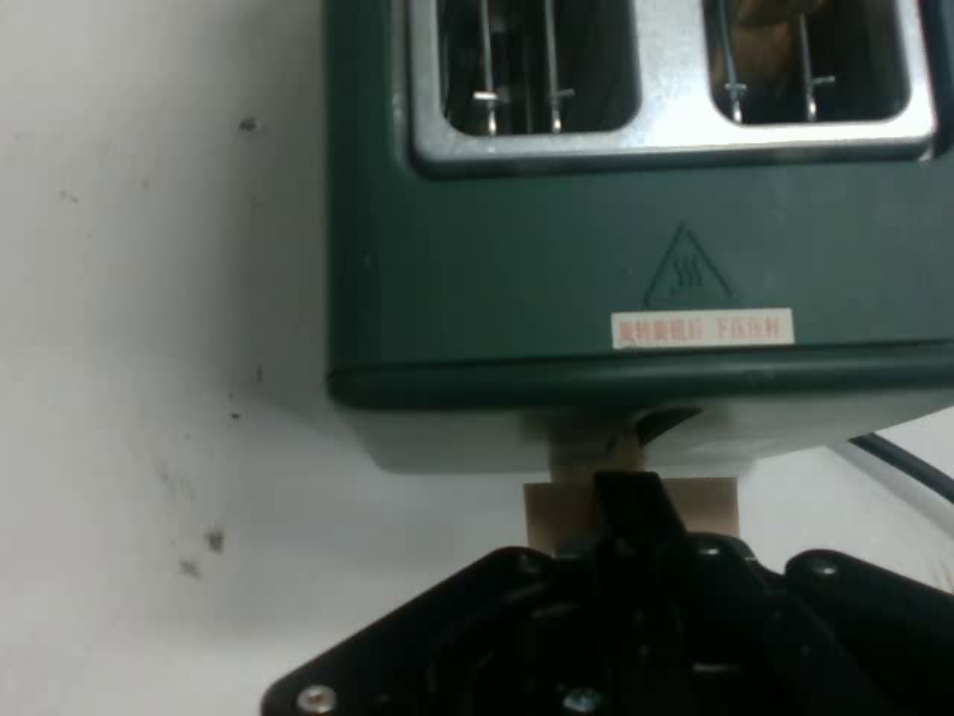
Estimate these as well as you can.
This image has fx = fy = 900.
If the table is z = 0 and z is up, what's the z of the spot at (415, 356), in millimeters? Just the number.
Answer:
164
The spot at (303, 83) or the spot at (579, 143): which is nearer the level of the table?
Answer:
spot at (303, 83)
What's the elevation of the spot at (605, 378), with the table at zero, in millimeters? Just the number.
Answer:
162
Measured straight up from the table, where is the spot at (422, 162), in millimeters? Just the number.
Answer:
166
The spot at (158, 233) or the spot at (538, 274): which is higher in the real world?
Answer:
spot at (538, 274)
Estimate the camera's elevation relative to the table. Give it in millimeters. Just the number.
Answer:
317
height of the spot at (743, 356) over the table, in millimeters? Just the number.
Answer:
164
